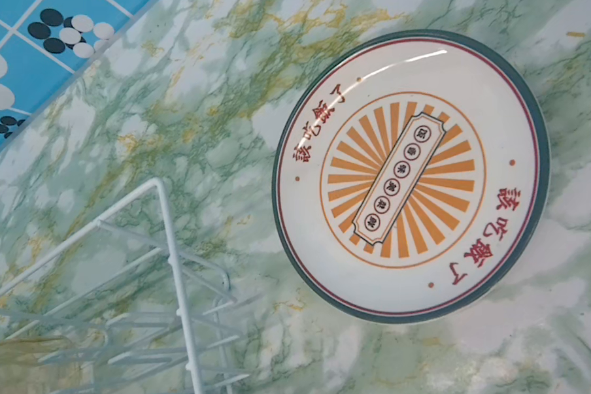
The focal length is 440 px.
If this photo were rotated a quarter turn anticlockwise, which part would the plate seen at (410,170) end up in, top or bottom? Top
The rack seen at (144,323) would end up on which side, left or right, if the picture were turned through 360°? Left
